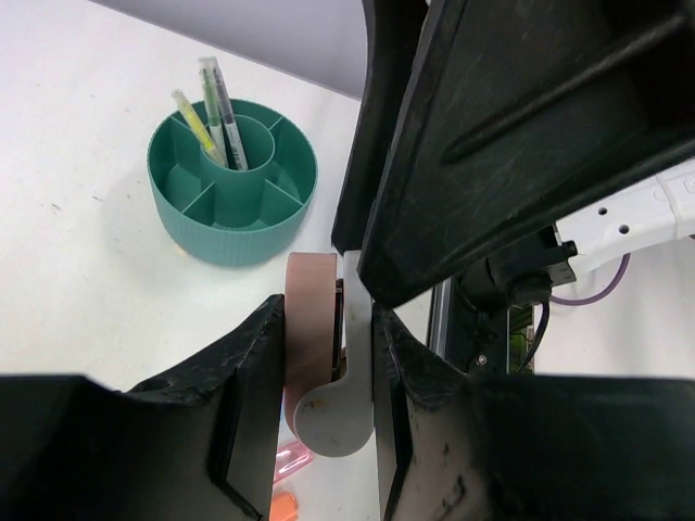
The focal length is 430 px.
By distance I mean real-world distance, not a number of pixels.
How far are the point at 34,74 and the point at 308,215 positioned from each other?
0.34m

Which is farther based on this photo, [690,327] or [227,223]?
[690,327]

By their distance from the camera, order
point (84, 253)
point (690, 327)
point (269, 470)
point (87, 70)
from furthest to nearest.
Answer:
point (690, 327), point (87, 70), point (84, 253), point (269, 470)

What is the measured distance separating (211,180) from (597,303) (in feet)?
1.65

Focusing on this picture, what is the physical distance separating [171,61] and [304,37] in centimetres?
17.5

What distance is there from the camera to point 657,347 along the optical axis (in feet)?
1.81

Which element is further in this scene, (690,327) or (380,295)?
(690,327)

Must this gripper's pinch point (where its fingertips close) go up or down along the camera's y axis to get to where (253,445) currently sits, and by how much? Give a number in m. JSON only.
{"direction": "down", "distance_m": 0.023}

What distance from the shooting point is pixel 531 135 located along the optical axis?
0.09m

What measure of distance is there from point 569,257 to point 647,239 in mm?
59

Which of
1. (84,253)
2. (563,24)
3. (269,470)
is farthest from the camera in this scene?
(84,253)

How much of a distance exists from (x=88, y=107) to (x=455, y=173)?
515 mm

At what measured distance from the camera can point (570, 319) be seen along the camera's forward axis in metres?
0.53

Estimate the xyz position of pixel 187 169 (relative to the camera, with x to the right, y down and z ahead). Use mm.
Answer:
(-159, -94, 423)

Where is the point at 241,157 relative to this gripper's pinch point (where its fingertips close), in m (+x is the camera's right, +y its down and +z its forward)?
(-0.090, -0.113, 0.237)

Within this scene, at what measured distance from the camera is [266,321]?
0.12 meters

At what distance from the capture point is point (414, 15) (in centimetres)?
11.0

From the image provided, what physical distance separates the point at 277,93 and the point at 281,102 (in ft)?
0.05

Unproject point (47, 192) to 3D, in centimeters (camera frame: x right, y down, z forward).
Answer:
(-29.6, -7.1, 41.6)

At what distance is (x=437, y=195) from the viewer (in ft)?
0.30

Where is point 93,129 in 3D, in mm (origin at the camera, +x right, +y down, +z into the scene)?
(-276, -147, 460)

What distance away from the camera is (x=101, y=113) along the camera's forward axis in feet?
1.54

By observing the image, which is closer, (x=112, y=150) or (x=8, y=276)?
(x=8, y=276)

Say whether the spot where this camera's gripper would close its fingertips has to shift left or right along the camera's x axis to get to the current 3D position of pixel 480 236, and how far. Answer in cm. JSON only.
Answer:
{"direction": "right", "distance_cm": 3.5}

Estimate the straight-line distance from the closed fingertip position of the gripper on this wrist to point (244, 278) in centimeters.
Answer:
30.3

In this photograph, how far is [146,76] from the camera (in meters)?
0.51

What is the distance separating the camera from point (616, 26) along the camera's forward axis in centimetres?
7.9
